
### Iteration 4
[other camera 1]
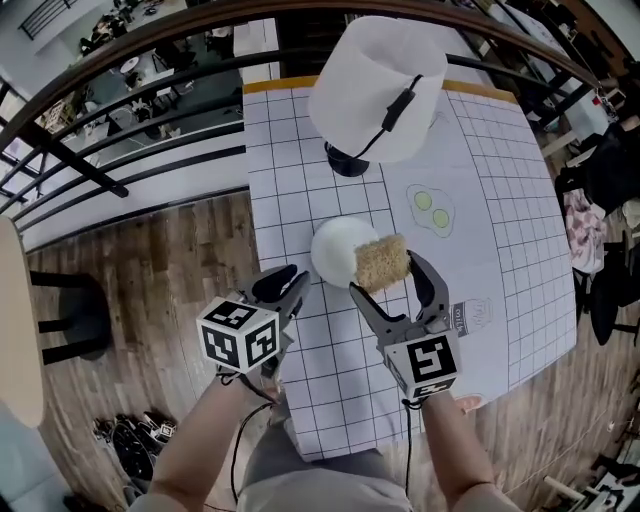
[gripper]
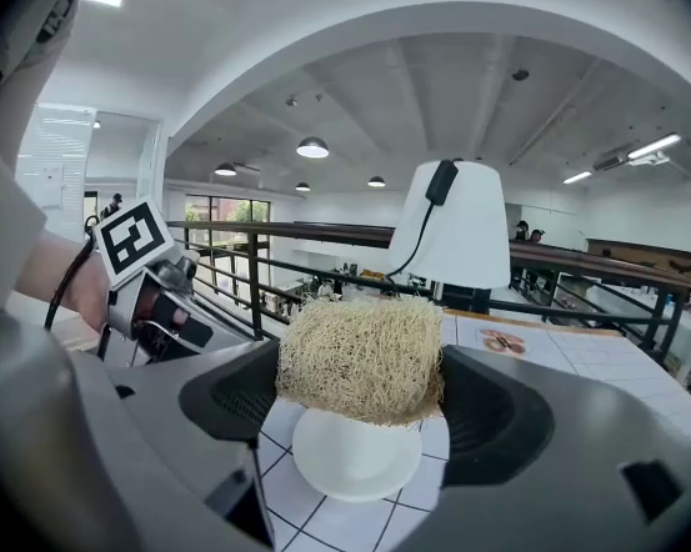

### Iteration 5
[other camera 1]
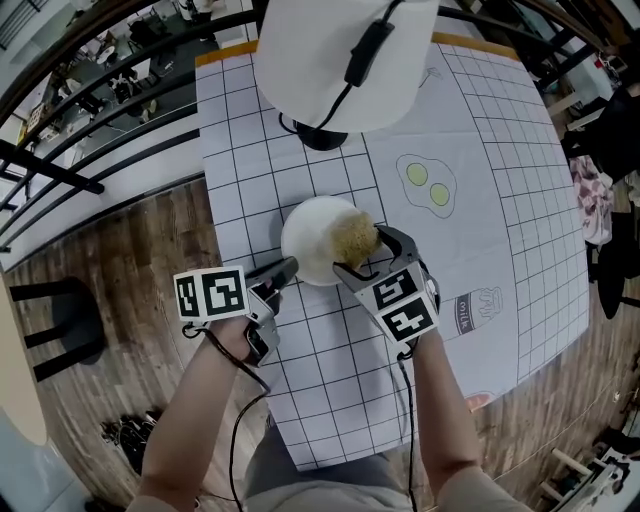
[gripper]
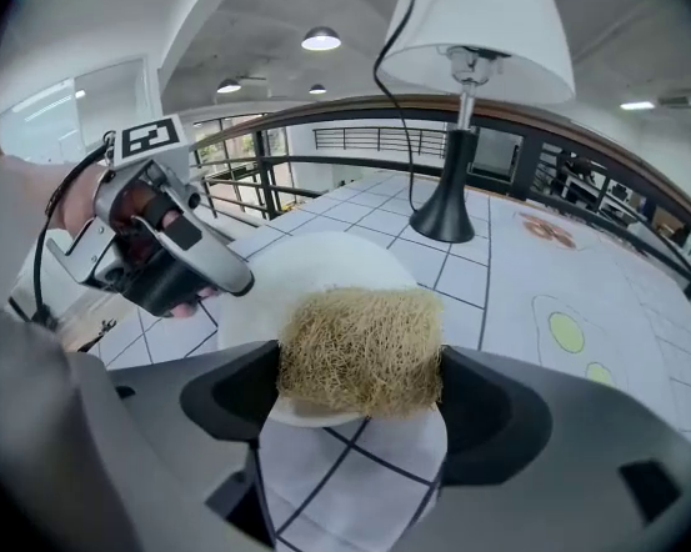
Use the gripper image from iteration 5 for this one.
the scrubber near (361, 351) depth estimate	0.07 m
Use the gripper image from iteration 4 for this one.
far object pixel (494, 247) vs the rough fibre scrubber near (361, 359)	pixel (494, 247)
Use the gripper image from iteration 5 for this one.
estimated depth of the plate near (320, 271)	0.16 m
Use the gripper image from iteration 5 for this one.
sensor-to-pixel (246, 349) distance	0.07 m
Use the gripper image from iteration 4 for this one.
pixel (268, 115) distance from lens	3.04 m
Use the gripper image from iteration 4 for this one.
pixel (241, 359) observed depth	0.07 m
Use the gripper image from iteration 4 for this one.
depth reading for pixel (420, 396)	0.07 m
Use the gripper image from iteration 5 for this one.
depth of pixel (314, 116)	0.62 m
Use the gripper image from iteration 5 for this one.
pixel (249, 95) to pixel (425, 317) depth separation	3.35 m
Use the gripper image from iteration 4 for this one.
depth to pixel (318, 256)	6.93 m
